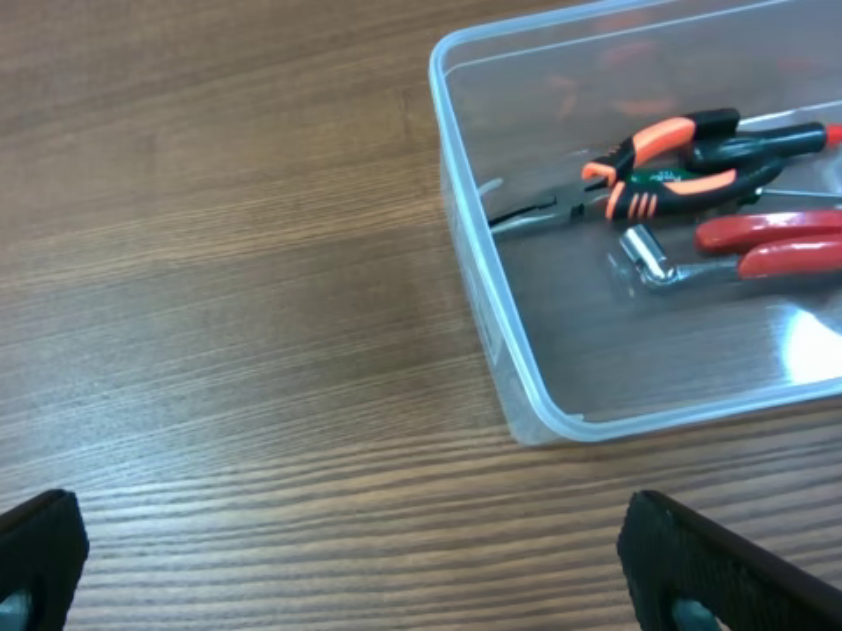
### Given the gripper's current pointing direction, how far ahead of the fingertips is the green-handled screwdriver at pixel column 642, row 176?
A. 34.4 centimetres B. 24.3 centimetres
B

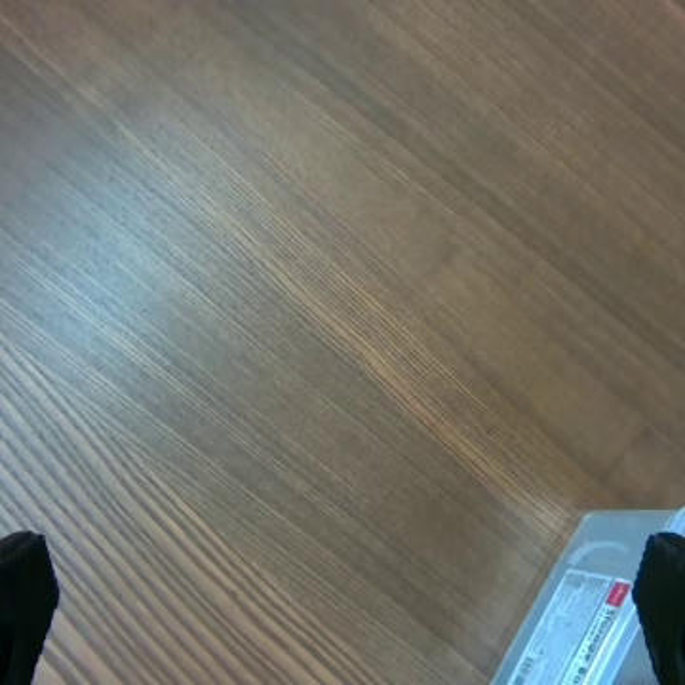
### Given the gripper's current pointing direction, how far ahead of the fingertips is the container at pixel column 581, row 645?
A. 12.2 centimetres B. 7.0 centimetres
A

